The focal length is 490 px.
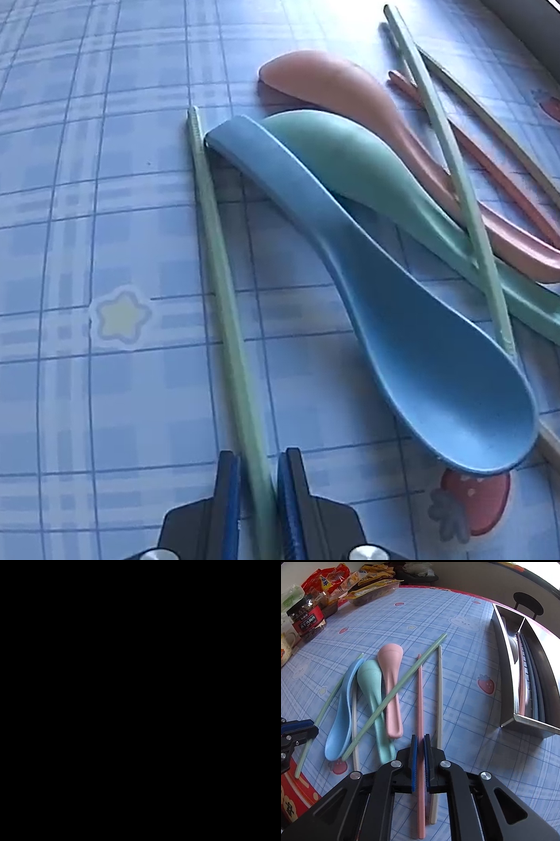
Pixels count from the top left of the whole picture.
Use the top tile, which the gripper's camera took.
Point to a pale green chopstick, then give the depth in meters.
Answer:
[233,350], 0.140 meters

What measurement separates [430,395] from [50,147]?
16.2 centimetres

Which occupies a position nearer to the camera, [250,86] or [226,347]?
[226,347]

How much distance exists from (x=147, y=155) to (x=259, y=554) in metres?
0.140

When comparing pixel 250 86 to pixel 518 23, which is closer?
pixel 250 86

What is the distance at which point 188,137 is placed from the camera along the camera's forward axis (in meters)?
0.180

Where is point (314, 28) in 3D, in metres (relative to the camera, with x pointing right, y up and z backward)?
(0.019, 0.130, -0.228)

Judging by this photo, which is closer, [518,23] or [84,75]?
[84,75]

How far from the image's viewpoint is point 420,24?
0.246 m

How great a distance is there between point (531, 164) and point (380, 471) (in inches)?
5.95

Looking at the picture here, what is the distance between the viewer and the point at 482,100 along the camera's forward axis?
21.6 centimetres

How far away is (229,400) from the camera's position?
0.133 meters

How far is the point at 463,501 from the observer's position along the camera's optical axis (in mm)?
126

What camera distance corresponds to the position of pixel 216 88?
7.68 inches

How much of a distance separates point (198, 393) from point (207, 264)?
0.042m

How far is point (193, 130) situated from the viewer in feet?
0.591

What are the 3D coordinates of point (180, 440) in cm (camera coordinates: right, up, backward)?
(-2.7, -4.3, -12.6)

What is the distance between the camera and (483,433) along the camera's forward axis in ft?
0.393
